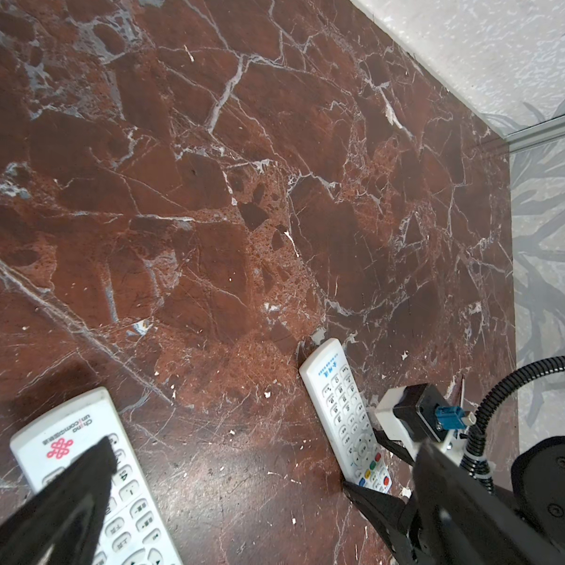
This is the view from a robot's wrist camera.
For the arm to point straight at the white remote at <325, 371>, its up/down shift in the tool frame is 113 mm down.
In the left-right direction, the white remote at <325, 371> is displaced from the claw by 61 mm to the right.
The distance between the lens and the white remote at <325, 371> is 293 mm.
